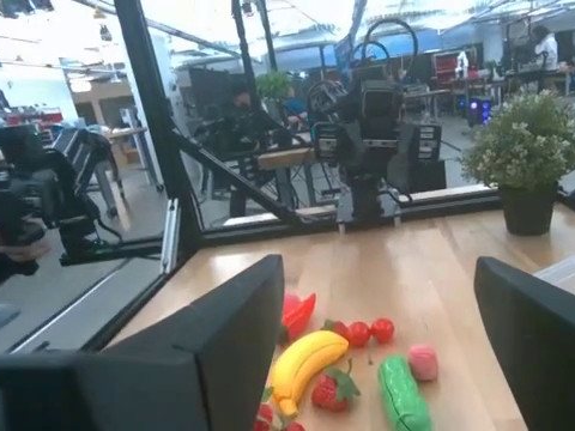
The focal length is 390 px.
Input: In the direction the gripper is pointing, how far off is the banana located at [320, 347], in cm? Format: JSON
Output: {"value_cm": 22}
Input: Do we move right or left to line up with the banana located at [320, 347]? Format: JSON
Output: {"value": "left"}
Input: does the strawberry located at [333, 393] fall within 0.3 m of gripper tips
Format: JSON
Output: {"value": true}
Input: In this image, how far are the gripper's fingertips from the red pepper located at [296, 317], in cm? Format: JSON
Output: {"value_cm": 36}
